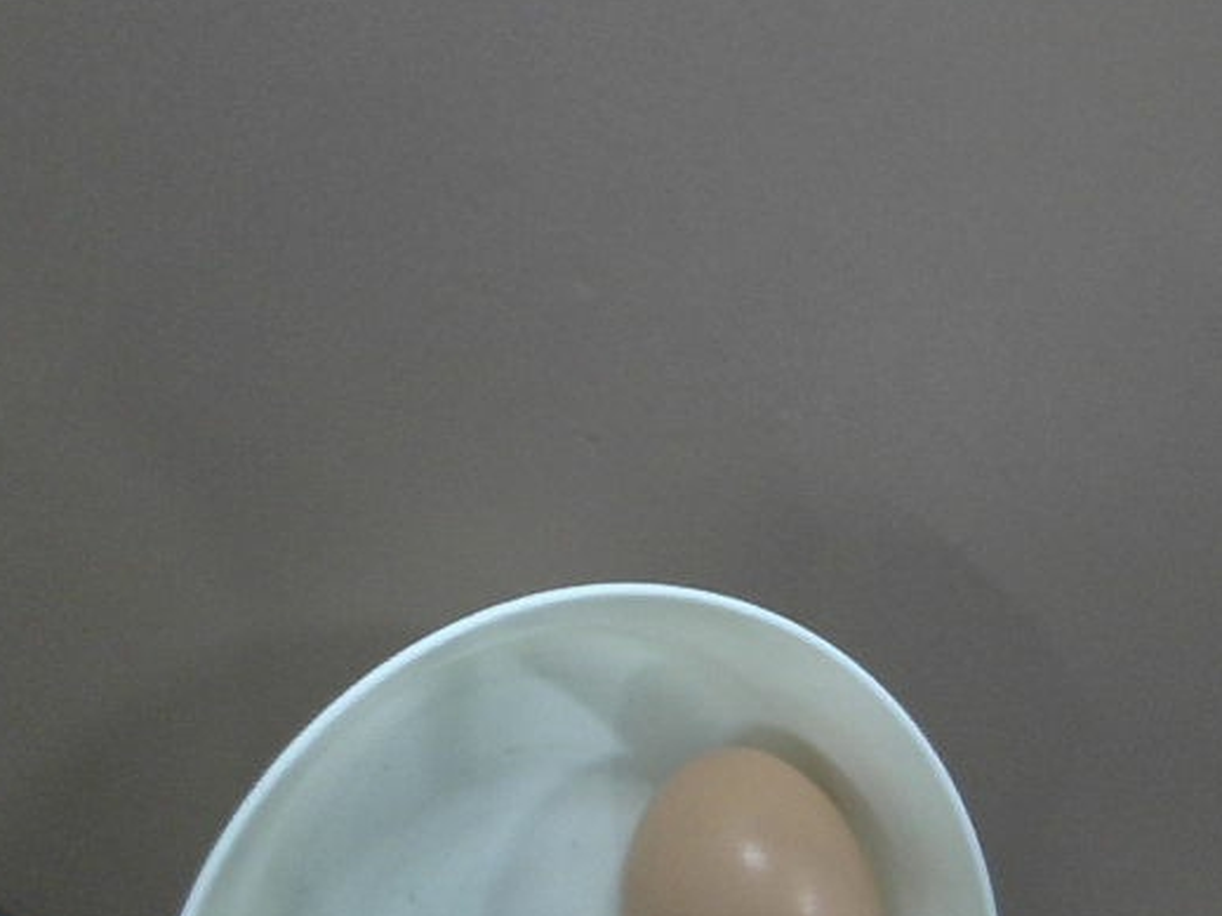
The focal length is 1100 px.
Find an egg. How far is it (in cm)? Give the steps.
Position in the image: (747, 888)
Opposite edges: (627, 865), (867, 865)
Span in pixels = 867 - 627 = 240 px
True span: about 3.9 cm
Depth = focal length * true span / span in pixels = 1100 * 3.9 / 240 = 17.9 cm
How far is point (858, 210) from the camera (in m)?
0.229
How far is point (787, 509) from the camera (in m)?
0.218
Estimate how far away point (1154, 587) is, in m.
0.244
